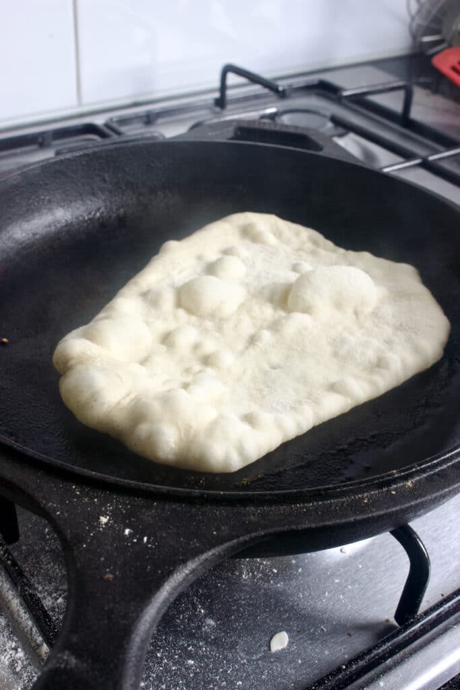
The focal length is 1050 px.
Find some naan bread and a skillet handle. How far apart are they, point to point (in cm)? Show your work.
Naan bread: pixel (246, 343), depth: about 56.6 cm
Skillet handle: pixel (268, 136), depth: about 71.8 cm
Gap in the image plane: about 14.3 cm
Depth gap = 71.8 - 56.6 = 15.2 cm
Total distance = sqrt(gap in the image plane^2 + depth gap^2) = sqrt(14.3^2 + 15.2^2) = 20.9 cm
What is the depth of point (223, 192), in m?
0.696
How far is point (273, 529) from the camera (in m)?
0.432
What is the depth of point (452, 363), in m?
0.579
